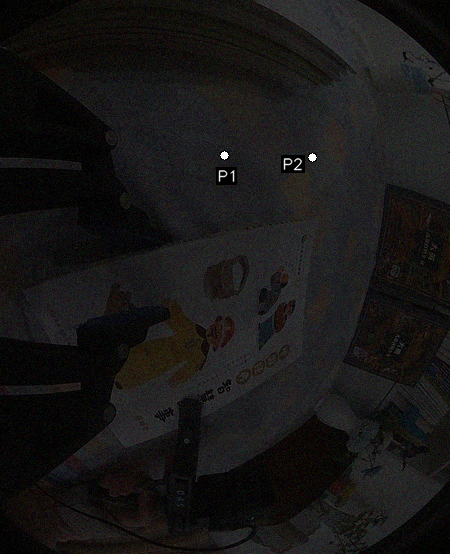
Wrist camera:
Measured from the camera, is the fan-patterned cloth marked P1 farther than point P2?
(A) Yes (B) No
(B)
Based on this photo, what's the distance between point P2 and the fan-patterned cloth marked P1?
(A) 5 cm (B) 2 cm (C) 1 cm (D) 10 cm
(D)
